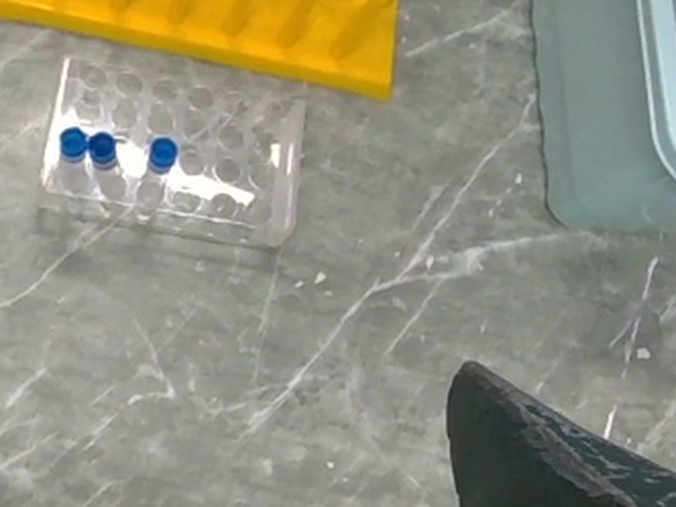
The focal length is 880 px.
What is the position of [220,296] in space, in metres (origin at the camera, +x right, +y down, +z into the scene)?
(-0.065, 0.023, 0.474)

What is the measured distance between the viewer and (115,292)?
45.6 cm

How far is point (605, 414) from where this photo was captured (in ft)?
1.740

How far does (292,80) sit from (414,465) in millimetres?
230

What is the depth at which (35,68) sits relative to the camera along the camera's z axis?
472 millimetres

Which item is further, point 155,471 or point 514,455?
point 155,471

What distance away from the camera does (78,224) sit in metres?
0.458

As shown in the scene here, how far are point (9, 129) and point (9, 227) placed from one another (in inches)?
2.15

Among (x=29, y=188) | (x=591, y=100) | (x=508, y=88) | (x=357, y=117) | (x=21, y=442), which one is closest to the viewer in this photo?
(x=21, y=442)

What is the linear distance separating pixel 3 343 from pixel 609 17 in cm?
35.5

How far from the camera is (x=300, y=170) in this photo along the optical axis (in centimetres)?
50.8

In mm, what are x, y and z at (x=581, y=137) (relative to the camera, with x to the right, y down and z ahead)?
(132, -64, 500)

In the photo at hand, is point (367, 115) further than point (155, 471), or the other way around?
point (367, 115)

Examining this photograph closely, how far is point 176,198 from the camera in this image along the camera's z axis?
47.8 cm

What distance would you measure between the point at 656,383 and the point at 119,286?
32.4 cm

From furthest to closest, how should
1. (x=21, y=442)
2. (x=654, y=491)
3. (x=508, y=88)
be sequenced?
1. (x=508, y=88)
2. (x=21, y=442)
3. (x=654, y=491)

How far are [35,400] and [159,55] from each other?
20.4 cm

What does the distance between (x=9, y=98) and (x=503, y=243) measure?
0.296 m

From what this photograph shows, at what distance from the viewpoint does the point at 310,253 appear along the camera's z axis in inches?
19.54

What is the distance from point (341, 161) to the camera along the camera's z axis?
0.517m

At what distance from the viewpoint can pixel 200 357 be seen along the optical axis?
0.462m

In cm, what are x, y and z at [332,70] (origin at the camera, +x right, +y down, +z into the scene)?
(-0.5, -10.6, 51.3)

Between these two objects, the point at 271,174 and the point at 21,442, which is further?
the point at 271,174
